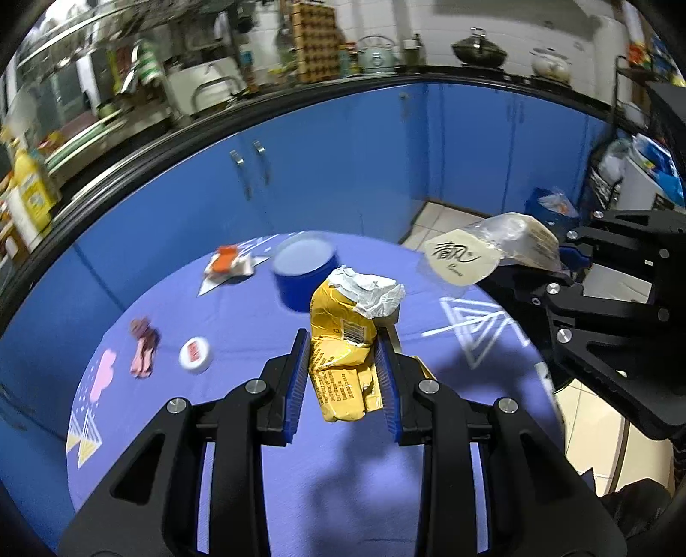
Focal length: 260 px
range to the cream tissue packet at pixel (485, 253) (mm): 102
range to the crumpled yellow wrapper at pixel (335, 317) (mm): 111
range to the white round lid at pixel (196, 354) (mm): 238
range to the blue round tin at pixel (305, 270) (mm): 250
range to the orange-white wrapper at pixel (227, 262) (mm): 316
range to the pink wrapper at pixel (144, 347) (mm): 255
